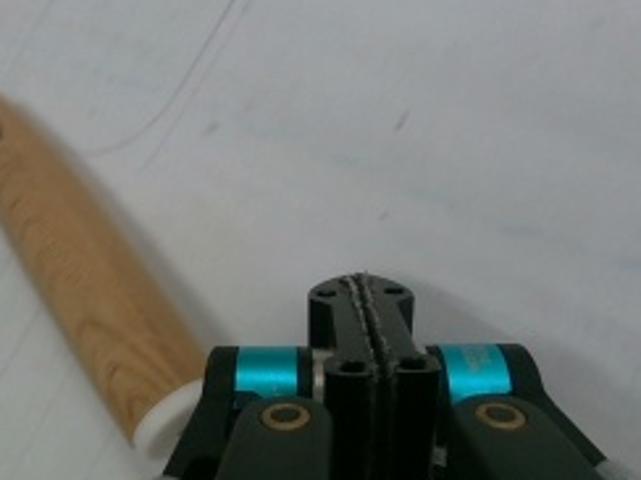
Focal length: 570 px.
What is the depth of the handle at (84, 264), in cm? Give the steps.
Actual size ~ 2.5 cm
Edge pixels: (40, 293), (128, 237)
Apparent size = sqrt((128 - 40)**2 + (293 - 237)**2) = 104 px
Depth = focal length * actual size / apparent size = 570 * 2.5 / 104 = 13.7 cm
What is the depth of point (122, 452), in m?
0.118
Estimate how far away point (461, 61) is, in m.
0.113
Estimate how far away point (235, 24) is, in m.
0.138
